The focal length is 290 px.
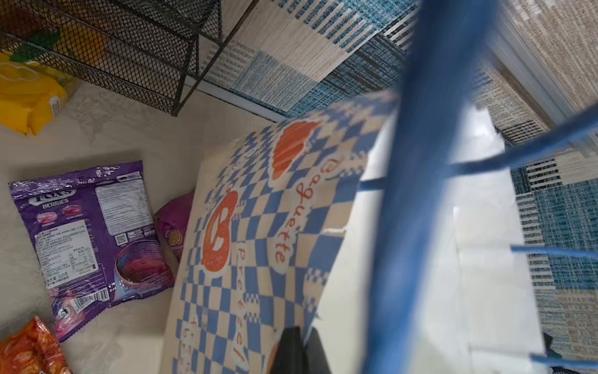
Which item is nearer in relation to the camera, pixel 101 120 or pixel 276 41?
pixel 101 120

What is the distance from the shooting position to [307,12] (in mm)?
421

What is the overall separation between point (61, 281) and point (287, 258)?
342 mm

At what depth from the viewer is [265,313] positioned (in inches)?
4.58

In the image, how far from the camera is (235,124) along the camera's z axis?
1.789ft

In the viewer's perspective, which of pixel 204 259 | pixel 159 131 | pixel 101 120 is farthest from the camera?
pixel 159 131

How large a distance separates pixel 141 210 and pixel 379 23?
0.424m

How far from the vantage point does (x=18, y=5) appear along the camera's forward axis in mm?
333

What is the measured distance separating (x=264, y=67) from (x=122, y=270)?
37.0 centimetres

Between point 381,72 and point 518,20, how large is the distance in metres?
0.204

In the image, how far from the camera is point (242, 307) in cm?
13.1

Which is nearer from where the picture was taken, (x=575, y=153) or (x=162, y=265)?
(x=162, y=265)

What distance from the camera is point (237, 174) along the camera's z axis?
18.5 cm

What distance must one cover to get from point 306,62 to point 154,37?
24.0 cm

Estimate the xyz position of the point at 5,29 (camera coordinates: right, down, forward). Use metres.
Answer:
(-0.330, -0.166, 0.323)

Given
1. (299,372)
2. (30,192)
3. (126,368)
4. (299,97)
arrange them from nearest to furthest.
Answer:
(299,372) → (30,192) → (126,368) → (299,97)

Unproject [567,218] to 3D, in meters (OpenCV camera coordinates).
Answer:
(0.614, 0.066, 0.671)

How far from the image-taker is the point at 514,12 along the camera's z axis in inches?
15.65

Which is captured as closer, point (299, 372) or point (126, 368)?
point (299, 372)

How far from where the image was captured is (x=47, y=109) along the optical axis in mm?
337

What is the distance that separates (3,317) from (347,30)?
21.44 inches

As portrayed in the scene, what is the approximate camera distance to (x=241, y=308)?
0.132m

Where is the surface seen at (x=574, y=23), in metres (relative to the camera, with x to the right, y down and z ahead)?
(0.393, -0.218, 0.408)
